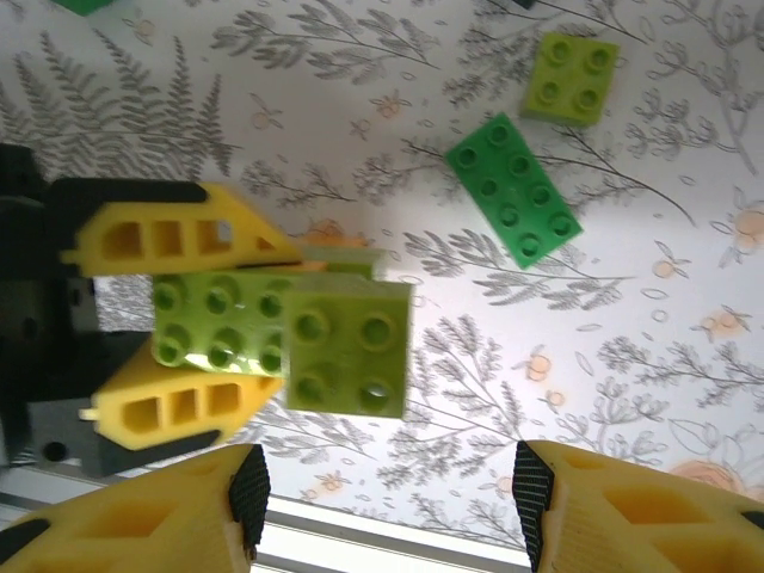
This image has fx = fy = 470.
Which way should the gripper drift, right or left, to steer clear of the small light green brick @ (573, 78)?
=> Left.
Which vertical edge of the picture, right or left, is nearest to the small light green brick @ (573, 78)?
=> Right.
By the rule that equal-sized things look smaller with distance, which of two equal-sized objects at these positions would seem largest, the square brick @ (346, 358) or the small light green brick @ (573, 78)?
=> The square brick.
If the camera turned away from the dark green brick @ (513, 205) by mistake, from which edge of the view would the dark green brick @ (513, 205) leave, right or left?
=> Right.
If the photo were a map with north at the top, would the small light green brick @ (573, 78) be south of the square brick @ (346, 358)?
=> No.
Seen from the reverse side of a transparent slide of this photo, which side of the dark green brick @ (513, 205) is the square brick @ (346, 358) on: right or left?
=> Right.
